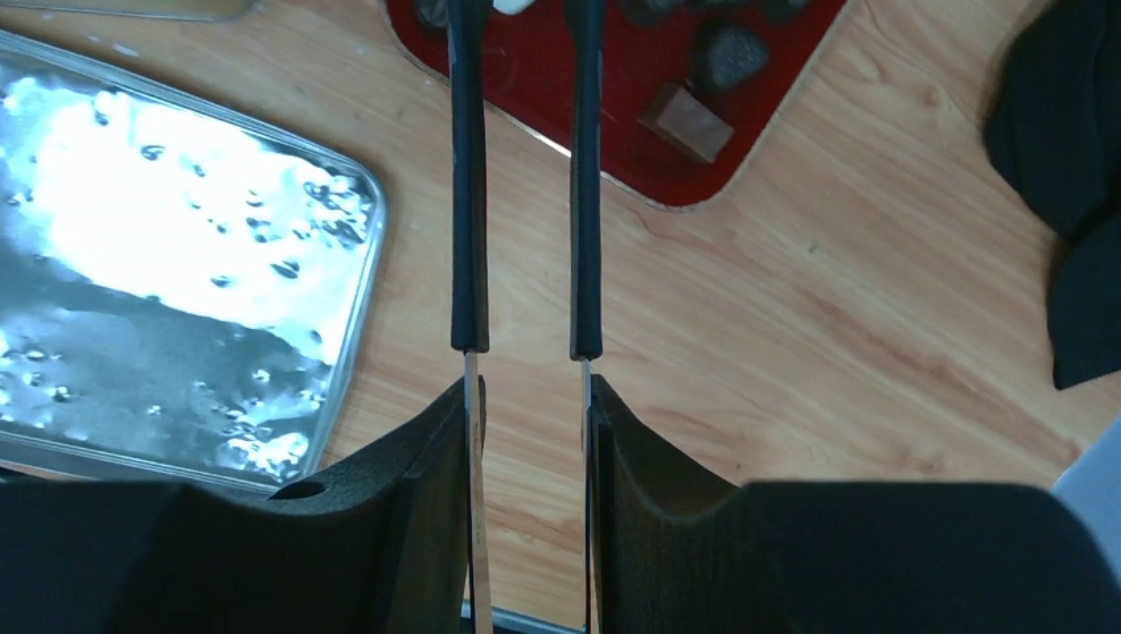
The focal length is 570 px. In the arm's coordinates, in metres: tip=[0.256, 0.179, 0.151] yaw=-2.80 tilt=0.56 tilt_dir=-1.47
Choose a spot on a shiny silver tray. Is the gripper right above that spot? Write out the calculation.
Shiny silver tray: at (173, 264)
Going straight down, the gripper lands at: (502, 268)
Offset right in the image ≈ -0.145 m
Offset up in the image ≈ 0.007 m
Image right, in the arm's axes = (cos(yaw), sin(yaw)) = (cos(-2.80), sin(-2.80)) = (-0.942, -0.335)
Image up, in the arm's axes = (-sin(yaw), cos(yaw)) = (0.335, -0.942)
Move = offset right × image right + offset up × image up = -0.145 × (-0.942, -0.335) + 0.007 × (0.335, -0.942) = (0.139, 0.042) m
New position = tip + move = (0.256, 0.179) + (0.139, 0.042) = (0.395, 0.221) m
Length of the move = √(0.139² + 0.042²) = 0.145 m
Lined up (within 0.02 m)? 0.145 ≥ 0.02, so no
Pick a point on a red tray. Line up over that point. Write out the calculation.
Red tray: at (623, 131)
Going straight down, the gripper lands at: (502, 268)
Offset right in the image ≈ 0.057 m
Offset up in the image ≈ 0.064 m
Image right, in the arm's axes = (cos(yaw), sin(yaw)) = (cos(-2.80), sin(-2.80)) = (-0.942, -0.335)
Image up, in the arm's axes = (-sin(yaw), cos(yaw)) = (0.335, -0.942)
Move = offset right × image right + offset up × image up = 0.057 × (-0.942, -0.335) + 0.064 × (0.335, -0.942) = (-0.032, -0.079) m
New position = tip + move = (0.256, 0.179) + (-0.032, -0.079) = (0.224, 0.100) m
Length of the move = √((-0.032)² + (-0.079)²) = 0.085 m
Lined up before the move (within 0.02 m)? 0.085 ≥ 0.02, so no
